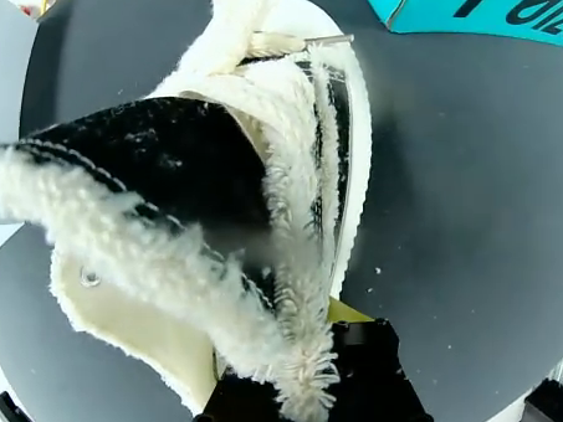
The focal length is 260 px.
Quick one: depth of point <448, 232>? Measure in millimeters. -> 151 mm
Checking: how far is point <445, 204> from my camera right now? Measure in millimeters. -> 151 mm
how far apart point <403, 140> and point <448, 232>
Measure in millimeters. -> 70 mm
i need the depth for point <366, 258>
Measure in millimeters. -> 155 mm
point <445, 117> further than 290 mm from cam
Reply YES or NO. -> NO
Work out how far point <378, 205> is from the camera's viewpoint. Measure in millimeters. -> 153 mm
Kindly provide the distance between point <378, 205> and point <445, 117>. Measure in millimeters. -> 83 mm
